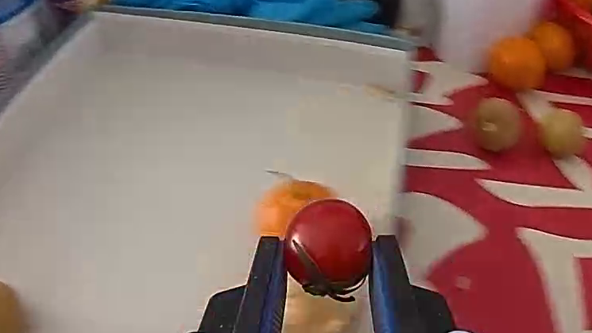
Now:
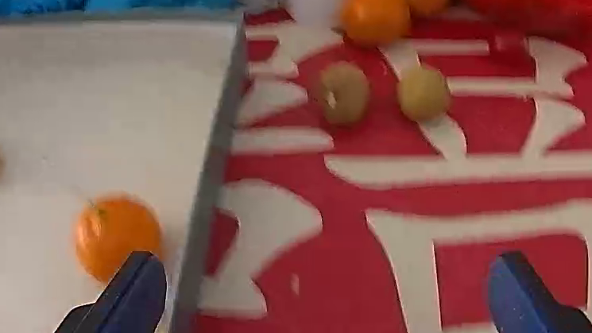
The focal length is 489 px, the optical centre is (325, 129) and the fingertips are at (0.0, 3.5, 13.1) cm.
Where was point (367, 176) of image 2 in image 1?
[518, 197]
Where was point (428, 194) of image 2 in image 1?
[568, 217]
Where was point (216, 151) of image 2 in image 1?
[398, 161]
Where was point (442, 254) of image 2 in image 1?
[581, 268]
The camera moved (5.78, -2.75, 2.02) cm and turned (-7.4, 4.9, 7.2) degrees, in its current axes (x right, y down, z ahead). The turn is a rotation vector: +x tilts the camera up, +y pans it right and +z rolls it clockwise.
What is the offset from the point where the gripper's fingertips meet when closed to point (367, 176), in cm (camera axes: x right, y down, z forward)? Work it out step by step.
In image 1: (518, 197)
Lens distortion: too large to triangulate
Depth ≈ 21.3 cm
Right of the camera = (x - centre x) · depth / focal length = (367 - 325) · 21.3 / 489 = 1.8 cm
Down from the camera = (y - centre y) · depth / focal length = (176 - 129) · 21.3 / 489 = 2.0 cm
From the fingertips = (right, down, depth) - fingertips = (1.8, 2.0, 21.3) - (0.0, 3.5, 13.1) = (1.8, -1.5, 8.2) cm
Between the fingers? no
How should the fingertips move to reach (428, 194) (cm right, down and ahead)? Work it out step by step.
In image 1: (568, 217)
Lens distortion: too large to triangulate
Depth ≈ 20.7 cm
Right of the camera = (x - centre x) · depth / focal length = (428 - 325) · 20.7 / 489 = 4.4 cm
Down from the camera = (y - centre y) · depth / focal length = (194 - 129) · 20.7 / 489 = 2.8 cm
From the fingertips = (right, down, depth) - fingertips = (4.4, 2.8, 20.7) - (0.0, 3.5, 13.1) = (4.4, -0.7, 7.6) cm
Between the fingers? no
